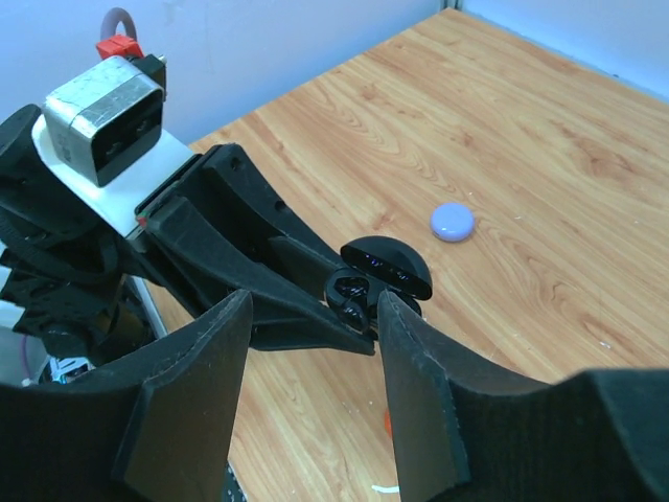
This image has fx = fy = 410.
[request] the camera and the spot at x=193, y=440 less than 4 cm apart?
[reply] no
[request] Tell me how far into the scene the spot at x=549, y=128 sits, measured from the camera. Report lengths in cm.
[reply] 55.9 cm
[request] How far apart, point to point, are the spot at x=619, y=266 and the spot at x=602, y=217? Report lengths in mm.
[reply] 67 mm
